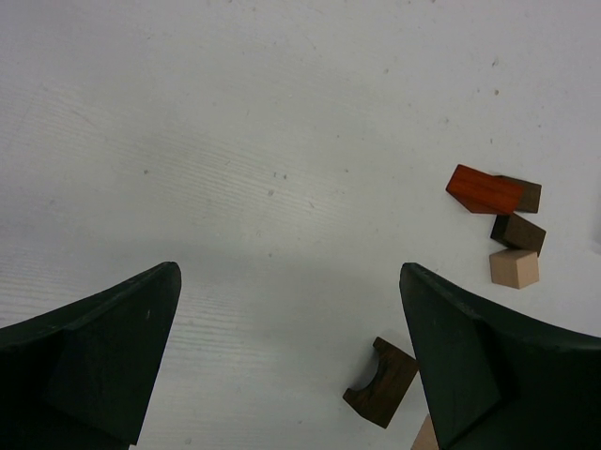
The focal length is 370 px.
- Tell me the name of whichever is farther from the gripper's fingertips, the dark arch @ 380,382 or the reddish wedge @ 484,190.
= reddish wedge
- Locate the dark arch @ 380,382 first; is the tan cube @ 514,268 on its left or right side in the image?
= right
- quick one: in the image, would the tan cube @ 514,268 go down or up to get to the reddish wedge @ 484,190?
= up
